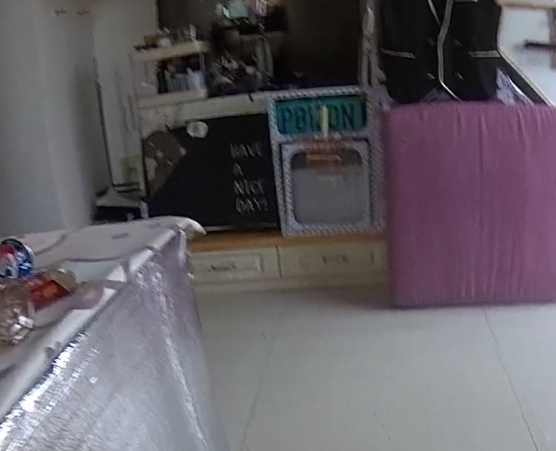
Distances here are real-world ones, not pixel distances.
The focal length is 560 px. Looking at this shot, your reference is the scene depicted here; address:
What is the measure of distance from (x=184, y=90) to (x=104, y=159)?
695 mm

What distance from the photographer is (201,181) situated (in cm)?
242.4

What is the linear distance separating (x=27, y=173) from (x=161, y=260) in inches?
80.99

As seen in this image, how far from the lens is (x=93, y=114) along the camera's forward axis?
8.896 ft

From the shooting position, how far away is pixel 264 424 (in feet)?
5.048

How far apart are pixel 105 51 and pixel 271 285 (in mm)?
1470

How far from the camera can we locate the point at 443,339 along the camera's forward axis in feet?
6.132

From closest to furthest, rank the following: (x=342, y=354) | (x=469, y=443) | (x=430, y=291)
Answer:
(x=469, y=443) → (x=342, y=354) → (x=430, y=291)

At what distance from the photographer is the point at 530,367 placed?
162.2 centimetres

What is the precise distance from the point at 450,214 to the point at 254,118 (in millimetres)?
876

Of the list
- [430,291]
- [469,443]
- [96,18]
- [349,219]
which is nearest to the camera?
[469,443]

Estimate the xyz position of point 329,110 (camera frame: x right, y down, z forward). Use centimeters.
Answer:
(18.9, -44.9, 215.4)

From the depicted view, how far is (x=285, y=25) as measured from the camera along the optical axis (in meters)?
2.492

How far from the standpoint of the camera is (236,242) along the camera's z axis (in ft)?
7.870

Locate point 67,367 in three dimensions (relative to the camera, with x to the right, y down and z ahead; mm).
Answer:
(-186, 115, 455)

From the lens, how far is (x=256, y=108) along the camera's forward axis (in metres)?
2.267

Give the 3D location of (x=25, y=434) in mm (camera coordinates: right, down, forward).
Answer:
(-200, 148, 380)

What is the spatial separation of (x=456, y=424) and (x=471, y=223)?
2.661 ft

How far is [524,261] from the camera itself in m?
1.962

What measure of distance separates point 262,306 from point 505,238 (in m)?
1.004

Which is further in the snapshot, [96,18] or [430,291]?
[96,18]

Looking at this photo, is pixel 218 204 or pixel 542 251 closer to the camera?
pixel 542 251
